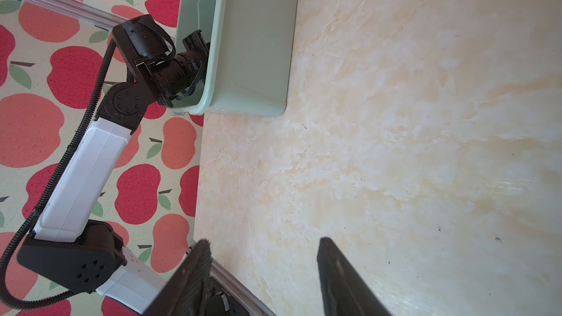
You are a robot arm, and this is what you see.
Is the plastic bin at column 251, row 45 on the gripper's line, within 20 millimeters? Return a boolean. False
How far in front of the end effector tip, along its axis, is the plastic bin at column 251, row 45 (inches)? 13.8 inches more.
